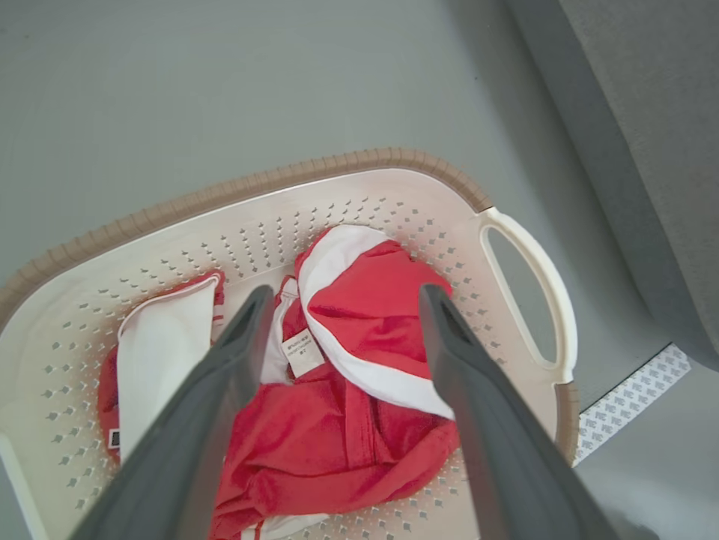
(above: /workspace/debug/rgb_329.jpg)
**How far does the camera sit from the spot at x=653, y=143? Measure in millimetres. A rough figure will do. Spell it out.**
two hundred eighty-one millimetres

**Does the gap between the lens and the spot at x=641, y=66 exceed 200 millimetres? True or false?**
true

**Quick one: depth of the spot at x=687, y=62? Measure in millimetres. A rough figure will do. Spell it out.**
two hundred forty-six millimetres

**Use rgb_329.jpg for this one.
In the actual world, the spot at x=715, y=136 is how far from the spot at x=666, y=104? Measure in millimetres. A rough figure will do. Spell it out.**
thirty-nine millimetres

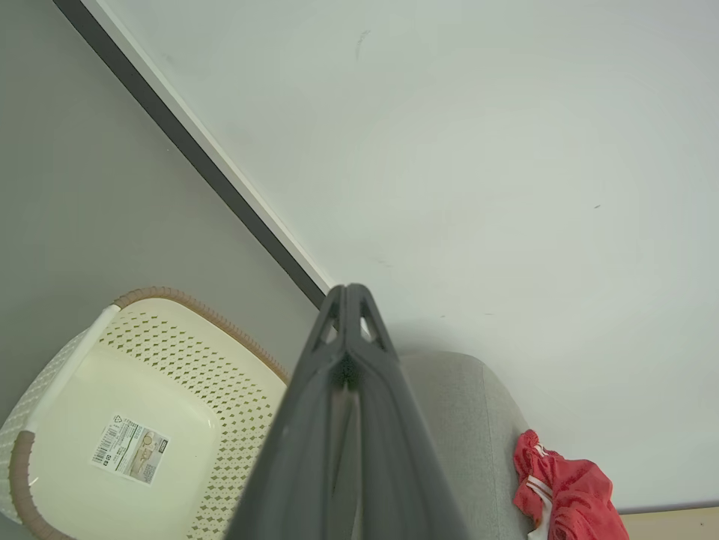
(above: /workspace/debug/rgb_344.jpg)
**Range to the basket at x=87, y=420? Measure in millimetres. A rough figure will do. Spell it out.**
three hundred eighty-one millimetres

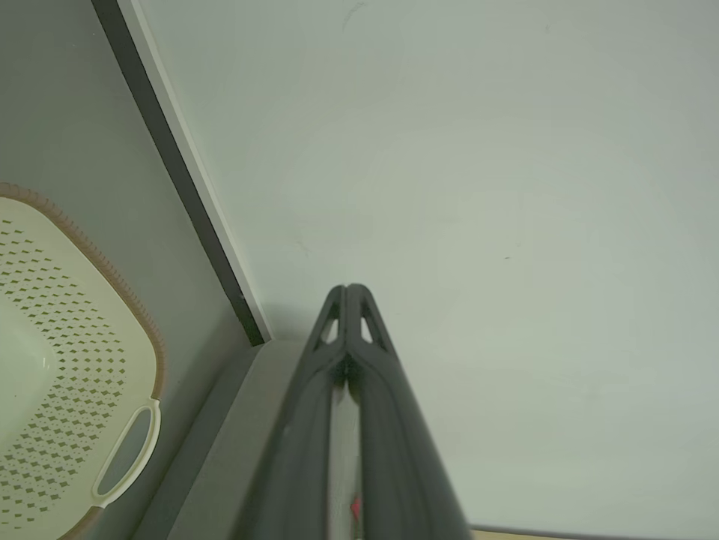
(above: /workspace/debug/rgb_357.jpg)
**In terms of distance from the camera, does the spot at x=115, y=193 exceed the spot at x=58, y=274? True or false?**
true

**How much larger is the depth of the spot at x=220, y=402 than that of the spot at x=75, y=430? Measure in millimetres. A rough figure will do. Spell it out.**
two hundred thirty-five millimetres

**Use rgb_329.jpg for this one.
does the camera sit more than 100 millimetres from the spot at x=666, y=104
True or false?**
true

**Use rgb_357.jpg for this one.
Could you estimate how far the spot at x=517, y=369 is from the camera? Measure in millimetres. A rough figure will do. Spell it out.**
six hundred sixty-six millimetres

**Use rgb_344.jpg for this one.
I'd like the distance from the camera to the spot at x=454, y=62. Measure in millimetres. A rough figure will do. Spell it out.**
four hundred ninety-nine millimetres

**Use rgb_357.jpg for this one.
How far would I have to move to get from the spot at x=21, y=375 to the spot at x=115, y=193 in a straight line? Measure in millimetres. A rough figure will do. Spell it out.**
two hundred eighty-four millimetres

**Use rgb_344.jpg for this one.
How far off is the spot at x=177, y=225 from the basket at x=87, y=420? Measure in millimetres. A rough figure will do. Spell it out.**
three hundred three millimetres

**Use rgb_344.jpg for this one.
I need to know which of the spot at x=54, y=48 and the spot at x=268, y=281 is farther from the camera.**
the spot at x=268, y=281

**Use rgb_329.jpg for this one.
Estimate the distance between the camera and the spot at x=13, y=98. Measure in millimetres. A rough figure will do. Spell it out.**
two hundred seventy-four millimetres

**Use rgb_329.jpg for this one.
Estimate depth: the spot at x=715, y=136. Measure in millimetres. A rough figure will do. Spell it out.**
two hundred forty-six millimetres

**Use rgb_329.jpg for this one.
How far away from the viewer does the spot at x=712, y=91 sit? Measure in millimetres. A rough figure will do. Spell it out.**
two hundred thirty-nine millimetres

